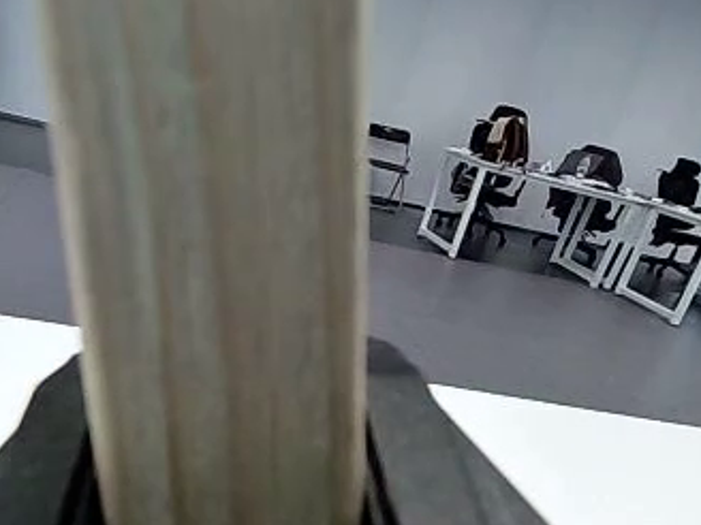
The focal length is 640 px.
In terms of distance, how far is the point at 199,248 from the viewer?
54mm

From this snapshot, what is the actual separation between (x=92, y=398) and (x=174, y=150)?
0.89 inches

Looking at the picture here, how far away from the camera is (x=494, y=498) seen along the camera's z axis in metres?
0.06

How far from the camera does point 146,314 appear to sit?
2.10 inches

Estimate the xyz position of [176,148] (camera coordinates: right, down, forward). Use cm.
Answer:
(-1.4, -0.9, 5.3)

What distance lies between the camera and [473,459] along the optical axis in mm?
62

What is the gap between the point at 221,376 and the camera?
0.06m

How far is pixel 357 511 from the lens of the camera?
0.192 ft

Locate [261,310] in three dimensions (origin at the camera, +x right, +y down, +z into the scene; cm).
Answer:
(-0.8, 0.4, 5.5)

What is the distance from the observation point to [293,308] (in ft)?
0.18

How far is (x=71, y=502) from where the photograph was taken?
55 mm

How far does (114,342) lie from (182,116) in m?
0.02

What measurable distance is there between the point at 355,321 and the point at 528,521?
0.076 feet

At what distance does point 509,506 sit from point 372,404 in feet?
0.06

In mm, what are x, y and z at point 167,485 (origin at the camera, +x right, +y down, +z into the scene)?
(-16, 20, 55)

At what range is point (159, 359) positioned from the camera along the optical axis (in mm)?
54

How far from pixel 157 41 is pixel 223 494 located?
0.126 feet
